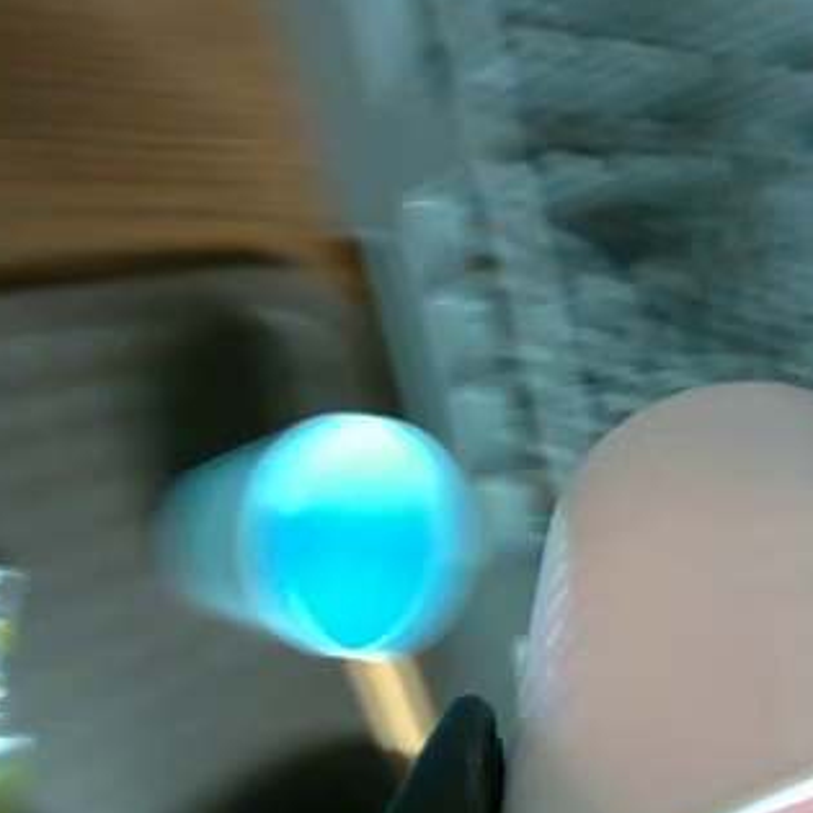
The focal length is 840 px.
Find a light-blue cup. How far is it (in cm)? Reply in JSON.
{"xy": [318, 527], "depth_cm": 29.8}
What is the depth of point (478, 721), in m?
0.08
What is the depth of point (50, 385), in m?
0.28
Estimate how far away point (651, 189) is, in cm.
54.5
